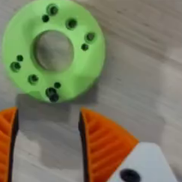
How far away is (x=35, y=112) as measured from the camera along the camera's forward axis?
0.269 metres

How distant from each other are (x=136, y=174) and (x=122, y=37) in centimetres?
14.0

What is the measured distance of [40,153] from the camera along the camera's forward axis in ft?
0.920

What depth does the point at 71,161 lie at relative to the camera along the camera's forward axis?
0.283 metres

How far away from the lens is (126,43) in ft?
0.832

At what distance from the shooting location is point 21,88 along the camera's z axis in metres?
0.242

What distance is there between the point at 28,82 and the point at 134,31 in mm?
103

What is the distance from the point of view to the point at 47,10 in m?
0.227

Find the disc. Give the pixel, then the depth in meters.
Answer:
(52, 49), 0.251 meters

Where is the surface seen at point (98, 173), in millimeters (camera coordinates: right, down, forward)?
(4, 44, 149)

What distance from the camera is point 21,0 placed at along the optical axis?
242 millimetres

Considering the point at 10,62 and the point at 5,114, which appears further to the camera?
the point at 10,62

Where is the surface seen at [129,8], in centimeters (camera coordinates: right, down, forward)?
(3.2, -7.0, 24.6)

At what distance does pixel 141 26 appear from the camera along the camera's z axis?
0.821ft

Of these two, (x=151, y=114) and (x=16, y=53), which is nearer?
(x=16, y=53)

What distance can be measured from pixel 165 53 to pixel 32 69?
0.117 meters

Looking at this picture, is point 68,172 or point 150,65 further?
point 68,172

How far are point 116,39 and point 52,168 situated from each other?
146mm
